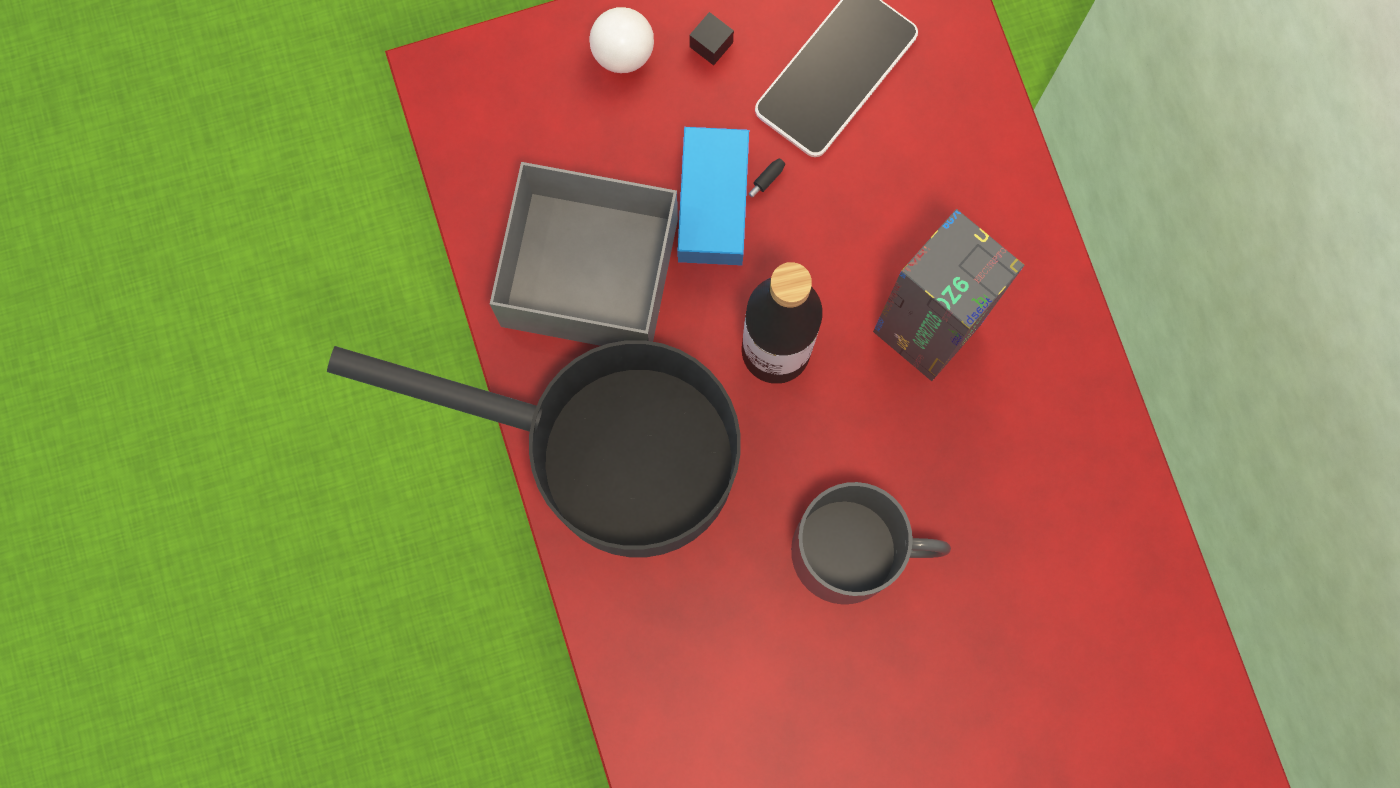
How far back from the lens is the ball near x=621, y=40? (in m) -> Approximately 1.45 meters.
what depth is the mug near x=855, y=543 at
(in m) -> Approximately 1.42 meters.
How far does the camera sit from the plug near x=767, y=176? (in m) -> Approximately 1.47 meters.
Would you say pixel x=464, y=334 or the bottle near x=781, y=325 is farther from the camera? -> Pixel x=464, y=334.
